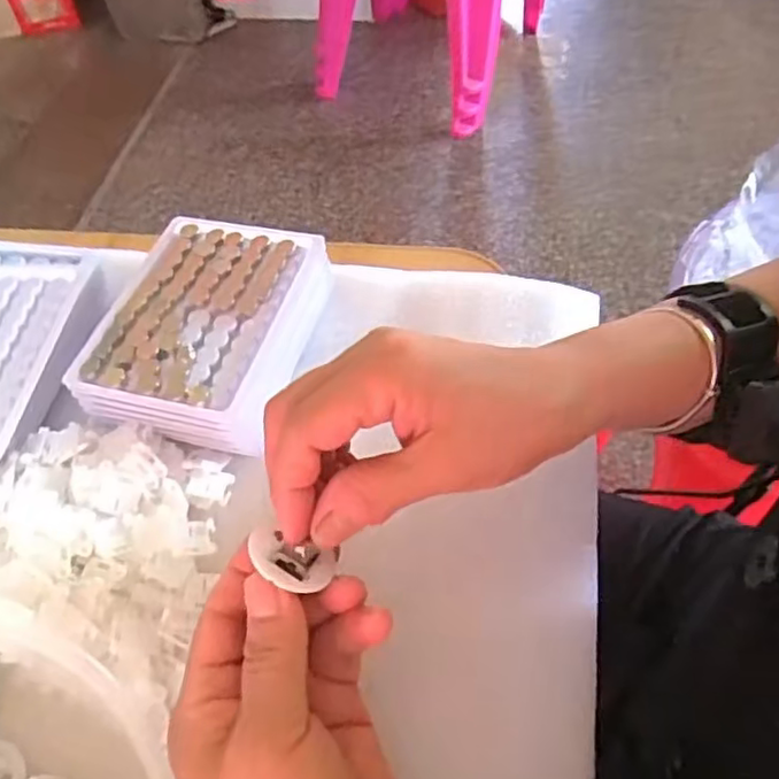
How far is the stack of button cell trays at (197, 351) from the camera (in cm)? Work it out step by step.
Edges: (252, 226), (163, 434)
True size ≈ 12.2 cm
Size in pixels = √((252 - 163)² + (434 - 226)²) = 226 px
Focal length ≈ 710 px
Distance from the camera = focal length × true size / size in pixels = 710 × 12.2 / 226 = 38.3 cm
